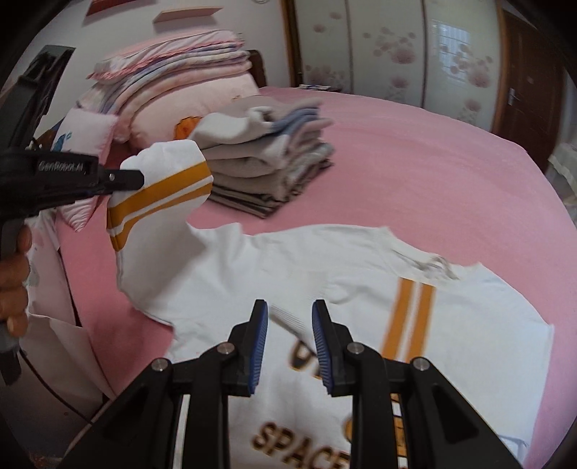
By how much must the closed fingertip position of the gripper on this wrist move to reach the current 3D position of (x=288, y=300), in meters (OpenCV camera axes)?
(-0.002, 0.024, 0.127)

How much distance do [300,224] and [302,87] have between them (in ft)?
6.397

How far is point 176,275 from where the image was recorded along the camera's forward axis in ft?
0.898

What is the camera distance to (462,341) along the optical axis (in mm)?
182

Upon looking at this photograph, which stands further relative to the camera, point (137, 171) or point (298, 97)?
point (298, 97)

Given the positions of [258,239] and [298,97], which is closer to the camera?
[258,239]

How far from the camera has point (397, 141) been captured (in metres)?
0.572

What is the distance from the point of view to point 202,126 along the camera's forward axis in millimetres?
342

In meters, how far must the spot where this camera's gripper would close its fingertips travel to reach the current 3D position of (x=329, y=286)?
0.141

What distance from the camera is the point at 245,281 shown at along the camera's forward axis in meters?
0.279

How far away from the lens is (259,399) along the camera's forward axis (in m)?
0.182

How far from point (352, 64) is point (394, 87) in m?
0.444

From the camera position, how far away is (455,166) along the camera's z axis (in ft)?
1.493

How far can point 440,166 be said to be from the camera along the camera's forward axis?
0.453 metres

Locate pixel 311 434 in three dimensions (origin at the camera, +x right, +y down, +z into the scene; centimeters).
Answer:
(2.1, 17.4, 15.3)

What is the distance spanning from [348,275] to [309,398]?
0.152 meters

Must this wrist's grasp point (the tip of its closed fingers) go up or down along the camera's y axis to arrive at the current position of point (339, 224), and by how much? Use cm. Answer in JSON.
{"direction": "up", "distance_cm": 7.2}

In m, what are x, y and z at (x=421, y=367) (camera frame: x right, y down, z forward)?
(0.049, 0.044, 0.062)

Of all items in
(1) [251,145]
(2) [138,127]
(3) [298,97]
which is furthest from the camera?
(3) [298,97]

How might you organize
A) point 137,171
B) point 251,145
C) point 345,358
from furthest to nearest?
point 251,145
point 137,171
point 345,358

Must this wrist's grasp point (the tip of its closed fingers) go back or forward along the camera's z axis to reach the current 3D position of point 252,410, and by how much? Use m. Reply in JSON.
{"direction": "forward", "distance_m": 0.044}

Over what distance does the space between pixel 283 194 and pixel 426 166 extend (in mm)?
385

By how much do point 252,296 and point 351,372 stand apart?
0.207 meters

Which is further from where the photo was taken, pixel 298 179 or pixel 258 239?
pixel 298 179

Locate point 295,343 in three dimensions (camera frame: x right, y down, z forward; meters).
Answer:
(0.007, 0.101, 0.220)

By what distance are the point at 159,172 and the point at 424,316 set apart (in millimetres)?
314

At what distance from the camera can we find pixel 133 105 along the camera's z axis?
472mm
